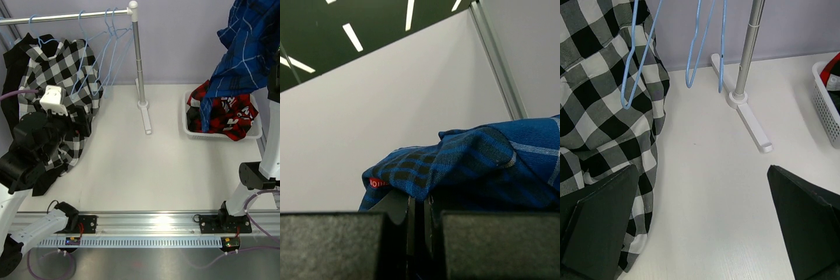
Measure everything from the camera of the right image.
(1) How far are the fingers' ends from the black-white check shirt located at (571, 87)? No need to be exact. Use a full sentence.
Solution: The straight-line distance between the gripper tips and the black-white check shirt located at (571, 87) is 32 cm.
